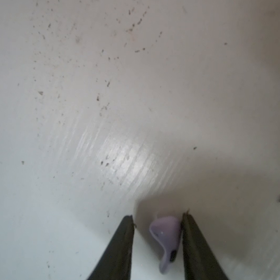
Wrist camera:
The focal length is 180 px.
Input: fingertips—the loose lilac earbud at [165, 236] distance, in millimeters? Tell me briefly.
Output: The loose lilac earbud at [165, 236] sits 7 mm from the gripper's fingertips.
